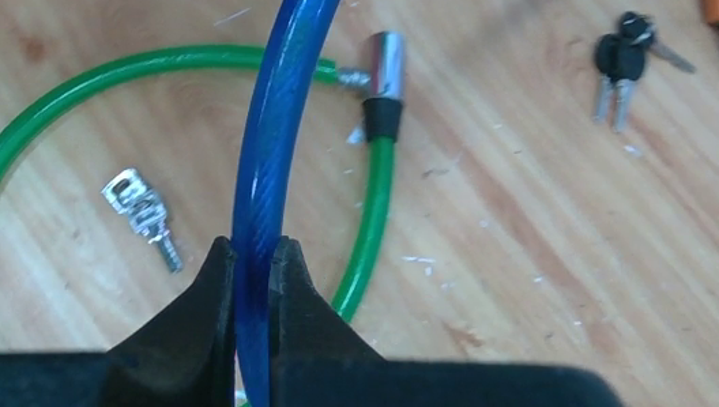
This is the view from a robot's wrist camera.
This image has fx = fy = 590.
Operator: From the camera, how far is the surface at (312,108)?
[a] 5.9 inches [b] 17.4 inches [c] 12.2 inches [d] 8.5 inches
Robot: c
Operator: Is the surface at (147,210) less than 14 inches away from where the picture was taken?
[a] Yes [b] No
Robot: a
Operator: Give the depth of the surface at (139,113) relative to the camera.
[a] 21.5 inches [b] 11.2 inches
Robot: b
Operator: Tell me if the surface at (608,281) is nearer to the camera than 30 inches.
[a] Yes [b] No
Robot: a
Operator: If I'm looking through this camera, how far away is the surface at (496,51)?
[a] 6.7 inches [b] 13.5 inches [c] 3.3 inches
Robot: b
